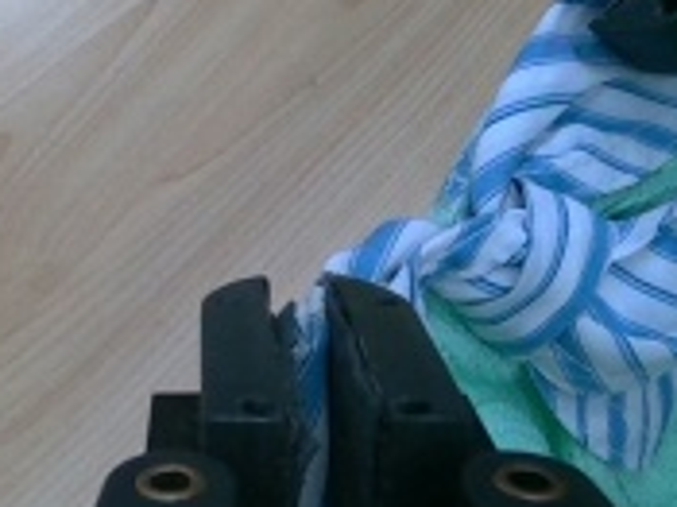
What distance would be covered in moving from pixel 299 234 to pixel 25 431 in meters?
0.091

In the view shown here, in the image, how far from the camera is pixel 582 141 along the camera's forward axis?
121 mm

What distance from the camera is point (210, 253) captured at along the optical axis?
0.754ft

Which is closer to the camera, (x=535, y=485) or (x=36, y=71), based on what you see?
(x=535, y=485)

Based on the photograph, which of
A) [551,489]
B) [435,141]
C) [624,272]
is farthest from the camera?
[435,141]

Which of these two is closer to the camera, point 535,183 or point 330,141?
point 535,183

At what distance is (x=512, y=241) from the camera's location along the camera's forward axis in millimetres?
106

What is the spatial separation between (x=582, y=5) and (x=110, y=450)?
144mm

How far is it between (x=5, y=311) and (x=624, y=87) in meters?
0.161

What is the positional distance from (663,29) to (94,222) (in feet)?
0.534

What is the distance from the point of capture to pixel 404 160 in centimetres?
25.3

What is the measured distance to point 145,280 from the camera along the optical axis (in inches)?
8.80

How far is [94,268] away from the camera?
0.223 m

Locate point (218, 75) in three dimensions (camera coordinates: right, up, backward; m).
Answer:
(-0.038, 0.055, -0.261)

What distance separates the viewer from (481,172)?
0.109 meters

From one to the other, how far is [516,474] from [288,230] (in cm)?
16.8

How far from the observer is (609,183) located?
13.2 cm

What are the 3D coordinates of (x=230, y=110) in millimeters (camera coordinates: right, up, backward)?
(-34, 43, -255)

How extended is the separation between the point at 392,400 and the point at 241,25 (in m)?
0.217

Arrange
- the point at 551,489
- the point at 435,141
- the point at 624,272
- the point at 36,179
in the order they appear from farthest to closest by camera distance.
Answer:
the point at 435,141, the point at 36,179, the point at 624,272, the point at 551,489

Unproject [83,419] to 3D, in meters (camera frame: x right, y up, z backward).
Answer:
(-0.064, -0.042, -0.202)

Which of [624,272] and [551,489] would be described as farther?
[624,272]

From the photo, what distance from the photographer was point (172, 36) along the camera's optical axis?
0.876ft
